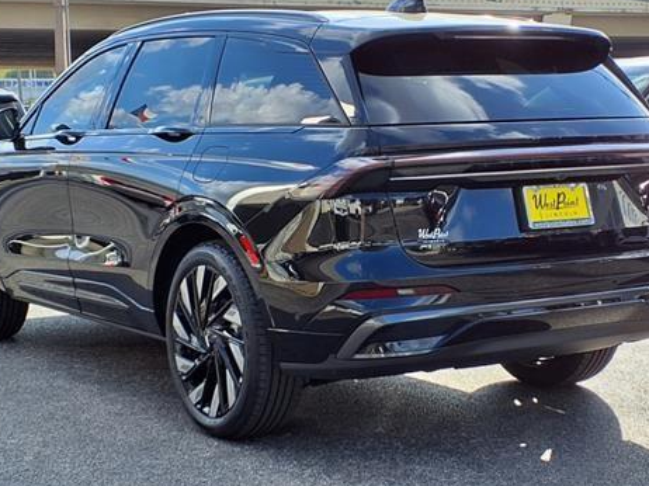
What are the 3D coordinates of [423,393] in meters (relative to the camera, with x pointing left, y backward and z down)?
(-0.46, -5.04, 0.70)

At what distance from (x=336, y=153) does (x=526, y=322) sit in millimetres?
916

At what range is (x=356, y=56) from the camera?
4031 mm

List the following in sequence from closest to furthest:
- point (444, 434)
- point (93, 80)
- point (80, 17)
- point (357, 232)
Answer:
point (357, 232)
point (444, 434)
point (93, 80)
point (80, 17)

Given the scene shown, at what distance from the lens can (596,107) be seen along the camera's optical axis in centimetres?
430

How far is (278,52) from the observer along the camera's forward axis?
14.3ft

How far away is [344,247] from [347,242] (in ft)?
0.07

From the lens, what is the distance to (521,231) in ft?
12.8

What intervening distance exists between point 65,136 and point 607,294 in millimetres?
2877

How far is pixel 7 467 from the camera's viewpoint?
410 cm

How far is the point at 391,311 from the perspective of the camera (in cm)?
372

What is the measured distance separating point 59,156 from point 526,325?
8.95 ft

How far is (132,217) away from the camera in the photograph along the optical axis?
4.87 metres

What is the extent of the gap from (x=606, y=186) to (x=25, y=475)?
7.97 feet

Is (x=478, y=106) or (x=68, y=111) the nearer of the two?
(x=478, y=106)

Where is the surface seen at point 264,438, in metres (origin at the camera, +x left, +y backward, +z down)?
(0.24, -4.36, 0.79)

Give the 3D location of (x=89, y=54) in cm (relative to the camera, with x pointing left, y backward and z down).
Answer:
(126, -579, -101)

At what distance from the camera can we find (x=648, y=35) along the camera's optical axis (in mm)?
60805

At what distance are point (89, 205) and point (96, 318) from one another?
0.56 metres

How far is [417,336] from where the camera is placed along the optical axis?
374 cm

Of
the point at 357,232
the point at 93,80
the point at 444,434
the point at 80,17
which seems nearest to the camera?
the point at 357,232

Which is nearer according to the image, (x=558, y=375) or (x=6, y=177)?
(x=558, y=375)

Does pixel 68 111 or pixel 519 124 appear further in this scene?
pixel 68 111
